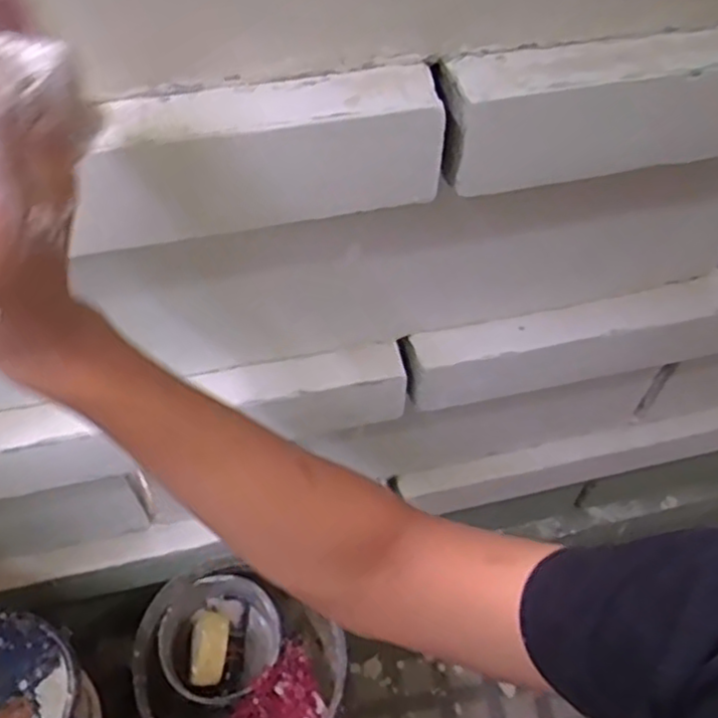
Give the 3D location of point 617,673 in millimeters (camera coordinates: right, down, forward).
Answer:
(106, 129, 293)

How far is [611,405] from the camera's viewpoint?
90.2cm

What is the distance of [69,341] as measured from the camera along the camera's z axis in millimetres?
326

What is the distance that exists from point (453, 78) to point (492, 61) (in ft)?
0.09

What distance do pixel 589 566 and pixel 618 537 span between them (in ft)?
2.92

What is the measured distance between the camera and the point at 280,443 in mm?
406

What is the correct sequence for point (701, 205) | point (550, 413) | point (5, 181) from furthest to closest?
point (550, 413)
point (701, 205)
point (5, 181)

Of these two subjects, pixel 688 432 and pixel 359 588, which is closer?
pixel 359 588

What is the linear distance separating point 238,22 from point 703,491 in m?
1.06

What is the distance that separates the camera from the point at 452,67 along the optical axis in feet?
1.43

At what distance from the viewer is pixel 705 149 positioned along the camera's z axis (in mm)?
498

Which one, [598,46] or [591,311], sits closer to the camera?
[598,46]

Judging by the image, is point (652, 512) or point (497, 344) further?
point (652, 512)

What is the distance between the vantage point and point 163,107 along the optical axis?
0.41m

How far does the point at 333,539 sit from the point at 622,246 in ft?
1.32

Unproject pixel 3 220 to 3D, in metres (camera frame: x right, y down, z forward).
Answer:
(-0.130, -0.050, 0.263)

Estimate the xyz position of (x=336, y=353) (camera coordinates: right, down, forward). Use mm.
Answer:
(-21, -5, 669)

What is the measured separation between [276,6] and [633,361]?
1.575 ft

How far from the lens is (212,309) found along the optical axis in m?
0.60

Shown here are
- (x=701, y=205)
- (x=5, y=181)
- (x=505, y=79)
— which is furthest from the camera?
(x=701, y=205)

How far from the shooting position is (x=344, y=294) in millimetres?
628

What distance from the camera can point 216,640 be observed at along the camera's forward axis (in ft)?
2.77

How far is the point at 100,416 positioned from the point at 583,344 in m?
0.46
